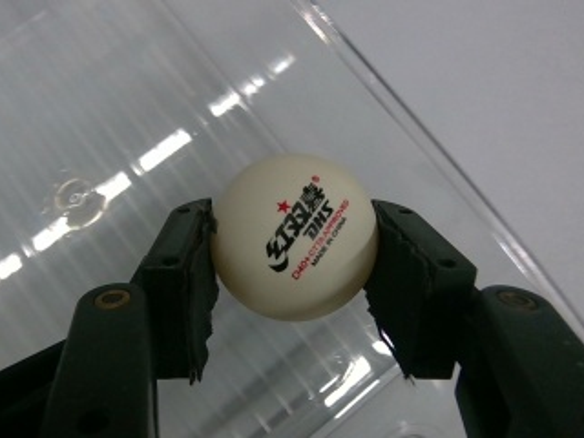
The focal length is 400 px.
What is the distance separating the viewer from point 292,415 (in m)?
0.148

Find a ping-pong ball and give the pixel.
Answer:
(292, 238)

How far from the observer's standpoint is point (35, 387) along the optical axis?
60 mm

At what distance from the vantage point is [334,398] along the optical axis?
0.495ft

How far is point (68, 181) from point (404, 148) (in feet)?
0.446

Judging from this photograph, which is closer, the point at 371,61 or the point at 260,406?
the point at 260,406

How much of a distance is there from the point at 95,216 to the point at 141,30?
8.0 centimetres

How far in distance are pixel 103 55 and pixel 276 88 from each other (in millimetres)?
73

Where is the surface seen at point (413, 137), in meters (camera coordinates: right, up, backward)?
(0.049, 0.033, -0.168)

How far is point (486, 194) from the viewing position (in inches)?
6.66

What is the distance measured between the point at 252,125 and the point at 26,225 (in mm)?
98

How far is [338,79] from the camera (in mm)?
168

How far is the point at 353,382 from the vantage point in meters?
0.153

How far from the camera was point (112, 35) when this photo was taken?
158 mm

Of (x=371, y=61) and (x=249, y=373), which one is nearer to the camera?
(x=249, y=373)

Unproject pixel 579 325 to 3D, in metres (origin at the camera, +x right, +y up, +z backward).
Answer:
(0.113, -0.042, -0.167)

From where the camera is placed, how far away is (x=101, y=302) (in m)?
0.067
